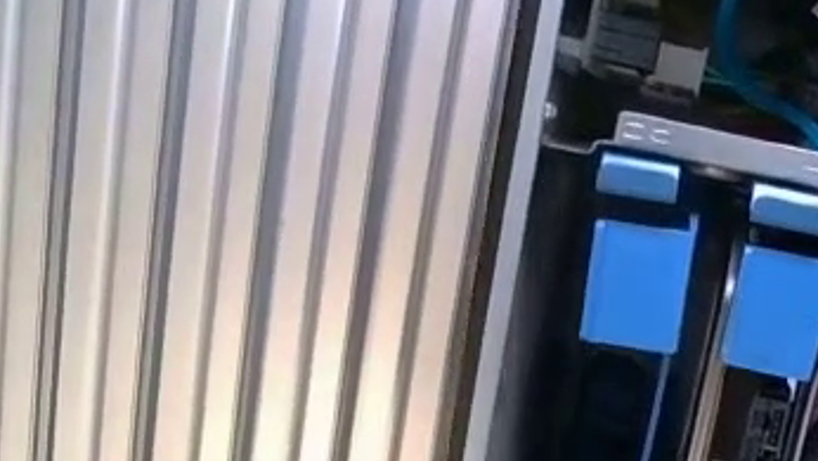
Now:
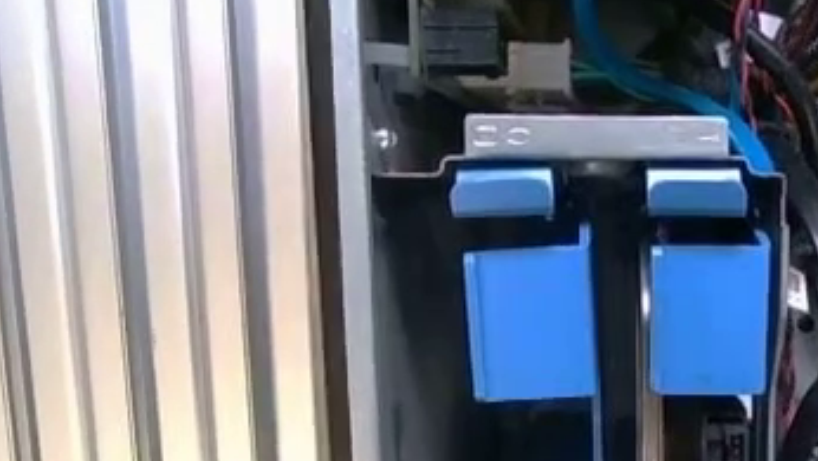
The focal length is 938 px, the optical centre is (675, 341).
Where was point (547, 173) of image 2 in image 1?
[676, 170]
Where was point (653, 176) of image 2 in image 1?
[759, 189]
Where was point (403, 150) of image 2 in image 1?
[560, 121]
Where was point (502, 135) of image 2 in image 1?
[647, 133]
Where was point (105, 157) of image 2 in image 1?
[274, 50]
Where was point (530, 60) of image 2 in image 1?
[673, 60]
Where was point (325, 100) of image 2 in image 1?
[518, 80]
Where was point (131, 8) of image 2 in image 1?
out of view
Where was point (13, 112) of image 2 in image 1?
out of view
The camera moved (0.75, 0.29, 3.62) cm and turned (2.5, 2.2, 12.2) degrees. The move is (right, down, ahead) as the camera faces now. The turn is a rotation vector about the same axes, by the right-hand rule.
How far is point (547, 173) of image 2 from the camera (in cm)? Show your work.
Match in image 1: (676, 170)
Lens distortion: small
Corrected for the turn = (676, 170) rotated by (-2.5, -2.2, -12.2) degrees = (609, 219)
Disparity in x = 609 − 547 = 62 px
Pixels from centre = 609 − 675 = -66 px
Depth = (focal length × move right − pixels from centre × move ahead) ÷ disparity = (938 × 0.75 − (-66) × 3.62) ÷ 62 = (703.5 − (-238.92)) ÷ 62 = 942.42 ÷ 62 = 15.2 cm
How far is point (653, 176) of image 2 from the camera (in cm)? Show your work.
Match in image 1: (759, 189)
Lens distortion: small
Corrected for the turn = (759, 189) rotated by (-2.5, -2.2, -12.2) degrees = (693, 220)
Disparity in y = 220 − 176 = 44 px
Pixels from centre = 220 − 341 = -121 px
Depth = (focal length × move down − pixels from centre × move ahead) ÷ disparity = (938 × 0.29 − (-121) × 3.62) ÷ 44 = (272.02 − (-438.02)) ÷ 44 = 710.04 ÷ 44 = 16.1 cm
